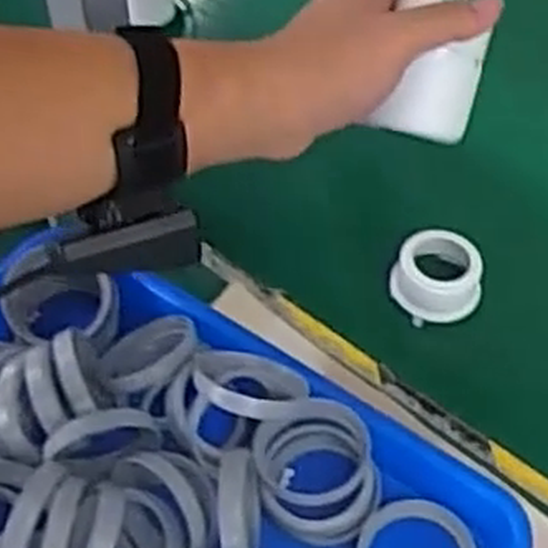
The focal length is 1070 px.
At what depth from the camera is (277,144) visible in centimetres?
54.2

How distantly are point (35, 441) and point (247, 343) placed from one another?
126mm

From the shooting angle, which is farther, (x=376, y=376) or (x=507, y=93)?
(x=507, y=93)

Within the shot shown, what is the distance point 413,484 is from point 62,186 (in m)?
0.241

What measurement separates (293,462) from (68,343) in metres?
0.137

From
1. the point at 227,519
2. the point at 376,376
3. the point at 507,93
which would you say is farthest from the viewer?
the point at 507,93

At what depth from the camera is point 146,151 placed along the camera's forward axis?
0.487 metres

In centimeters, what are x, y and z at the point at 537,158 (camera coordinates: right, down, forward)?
(18.2, -8.0, 72.7)

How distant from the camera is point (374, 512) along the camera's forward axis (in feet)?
1.795

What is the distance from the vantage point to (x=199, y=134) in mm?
505

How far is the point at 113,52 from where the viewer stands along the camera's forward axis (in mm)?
472

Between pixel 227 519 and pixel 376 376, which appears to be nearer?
pixel 227 519

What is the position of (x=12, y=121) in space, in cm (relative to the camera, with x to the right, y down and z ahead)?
(-10.9, -6.4, 44.9)

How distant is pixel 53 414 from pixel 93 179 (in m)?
0.141

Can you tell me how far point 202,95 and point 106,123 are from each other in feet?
0.163

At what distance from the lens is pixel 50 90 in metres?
0.457

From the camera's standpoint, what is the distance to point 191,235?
53.2cm

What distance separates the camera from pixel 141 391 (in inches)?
22.71

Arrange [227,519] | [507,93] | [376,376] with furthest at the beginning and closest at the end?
[507,93] > [376,376] > [227,519]

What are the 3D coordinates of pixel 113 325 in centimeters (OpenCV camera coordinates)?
(-9.6, 3.1, 64.3)

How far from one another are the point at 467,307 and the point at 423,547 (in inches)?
6.10

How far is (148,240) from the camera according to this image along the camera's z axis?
524mm
